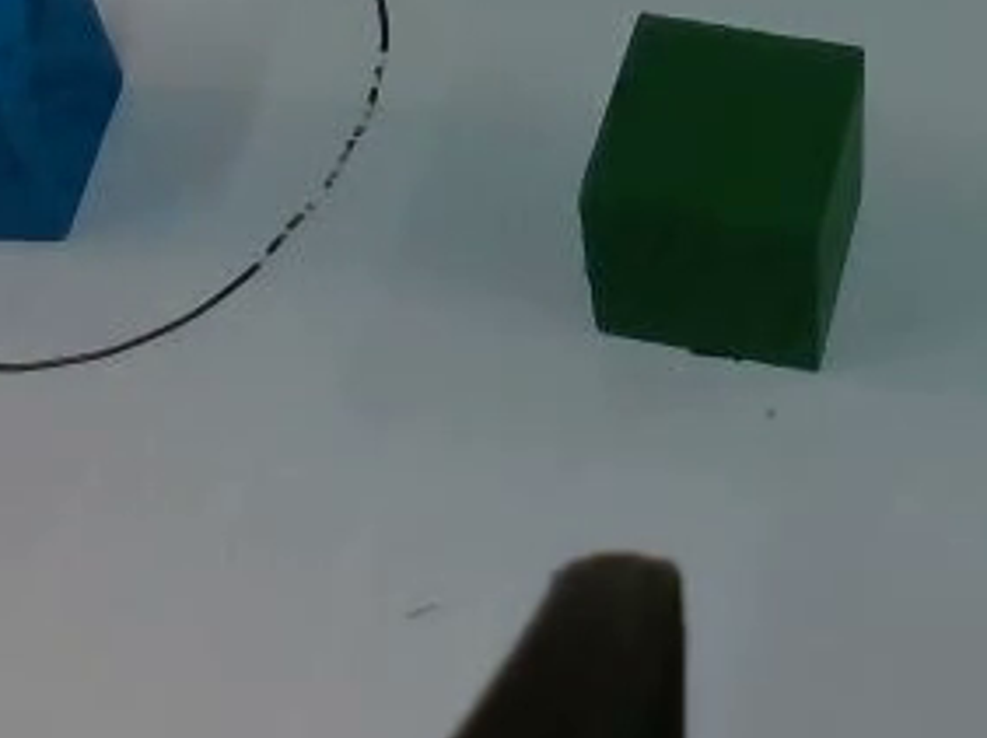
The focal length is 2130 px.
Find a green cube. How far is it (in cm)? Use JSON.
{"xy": [729, 152], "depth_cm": 41.1}
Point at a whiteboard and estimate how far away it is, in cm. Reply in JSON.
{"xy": [131, 627], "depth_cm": 40.4}
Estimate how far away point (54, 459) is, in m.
0.43
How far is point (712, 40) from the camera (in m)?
0.43
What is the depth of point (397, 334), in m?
0.45
